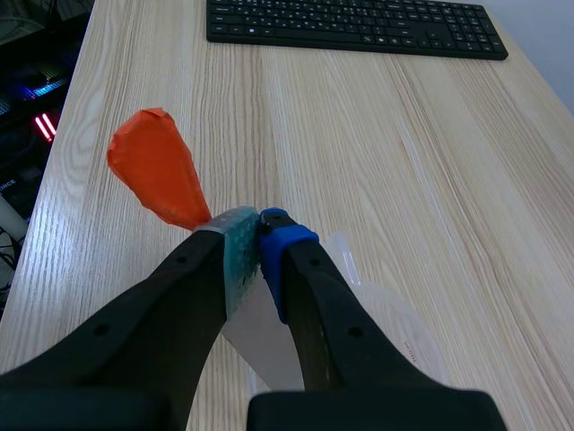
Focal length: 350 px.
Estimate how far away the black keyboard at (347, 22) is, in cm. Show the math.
Physical size: about 40.5 cm
Edges: (207, 14), (496, 32)
Size in the image = sqrt((496 - 207)^2 + (32 - 14)^2) = 290 px
Depth = focal length * physical size / size in the image = 350 * 40.5 / 290 = 48.9 cm
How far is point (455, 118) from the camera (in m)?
0.409
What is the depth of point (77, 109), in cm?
34.2
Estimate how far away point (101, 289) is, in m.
0.252
